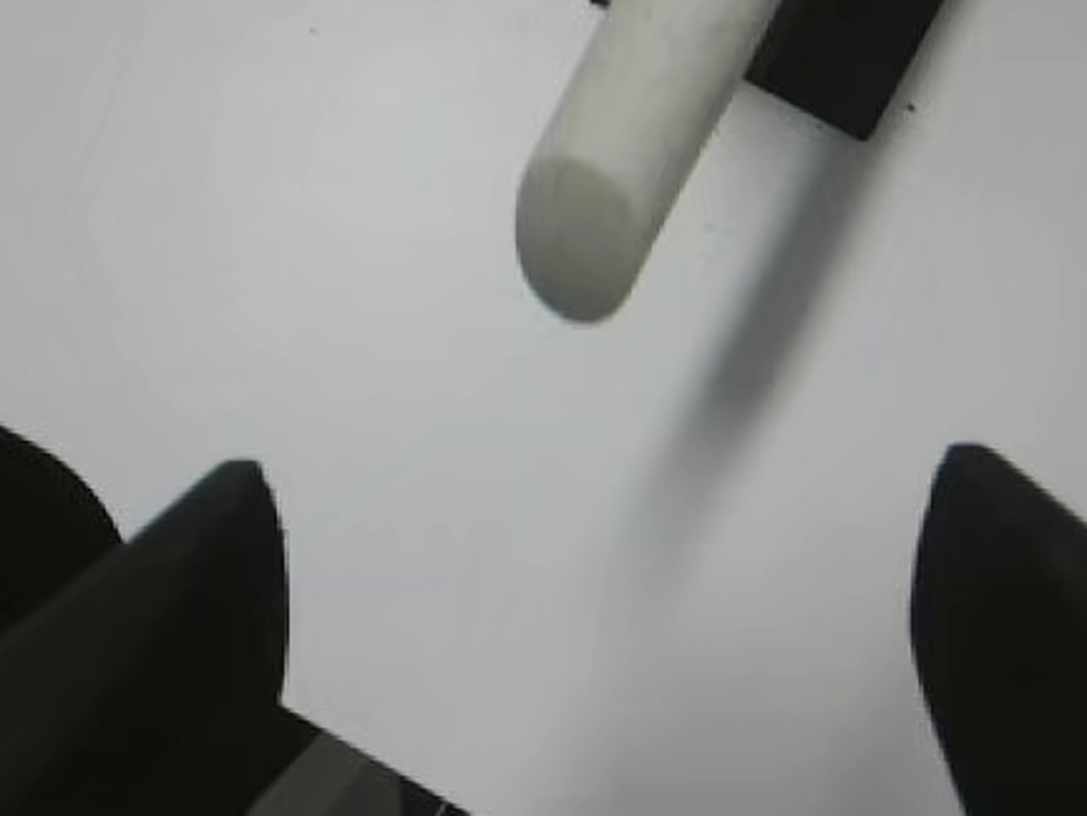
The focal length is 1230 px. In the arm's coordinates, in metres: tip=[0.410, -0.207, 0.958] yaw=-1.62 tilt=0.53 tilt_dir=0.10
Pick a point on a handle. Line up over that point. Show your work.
Handle: pixel (688, 21)
Spot straight below the gripper: (655, 475)
Gap right in the picture ≈ 0.009 m
Gap up in the picture ≈ 0.063 m
Picture right, in the arm's axes = (cos(yaw), sin(yaw)) = (cos(-1.62), sin(-1.62)) = (-0.049, -0.999)
Picture up, in the arm's axes = (-sin(yaw), cos(yaw)) = (0.999, -0.049)
Move = gap right * picture right + gap up * picture up = 0.009 * (-0.049, -0.999) + 0.063 * (0.999, -0.049) = (0.062, -0.012) m
Goal = tip + move = (0.410, -0.207) + (0.062, -0.012) = (0.472, -0.219) m
Length of the move = sqrt(0.062^2 + (-0.012)^2) = 0.063 m
Already lined up (within 0.02 m)? 0.063 >= 0.02, so no
